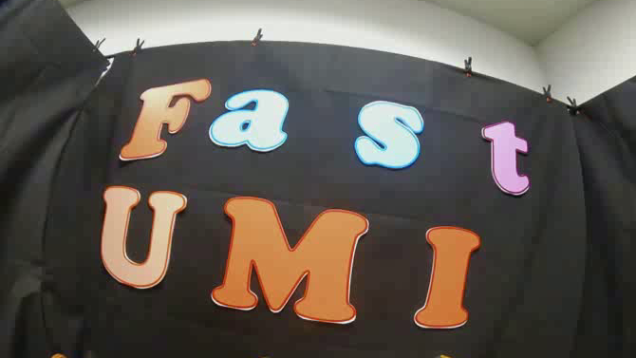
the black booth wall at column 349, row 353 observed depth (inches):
25
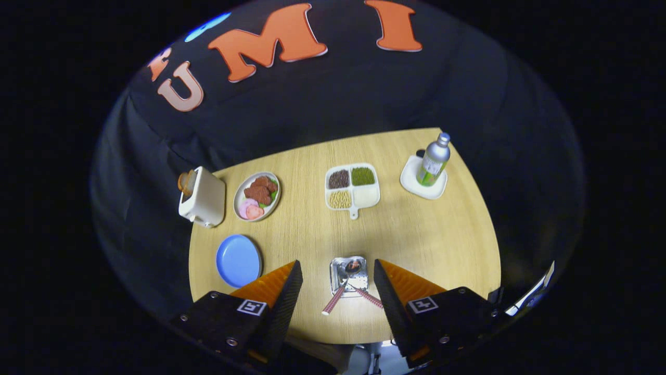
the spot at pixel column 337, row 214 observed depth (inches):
18
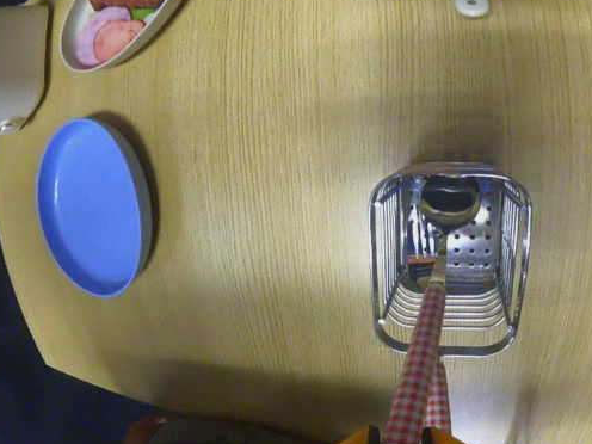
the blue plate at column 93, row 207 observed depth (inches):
16
